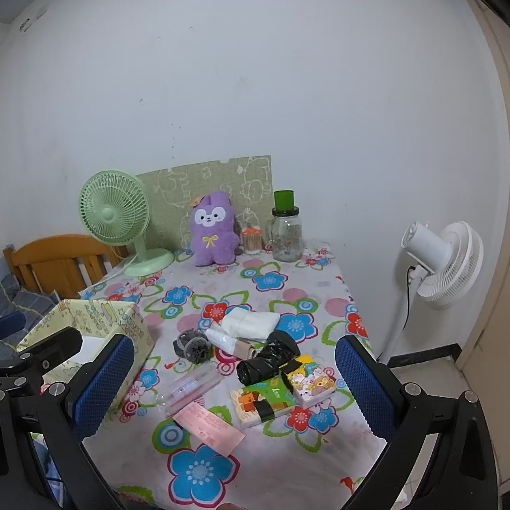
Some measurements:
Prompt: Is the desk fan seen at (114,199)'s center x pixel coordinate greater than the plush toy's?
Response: No

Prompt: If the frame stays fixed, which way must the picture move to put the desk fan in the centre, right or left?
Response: Right

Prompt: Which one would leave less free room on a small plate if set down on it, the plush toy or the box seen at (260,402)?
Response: The plush toy

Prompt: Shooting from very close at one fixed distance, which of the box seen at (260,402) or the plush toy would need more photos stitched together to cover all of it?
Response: The plush toy

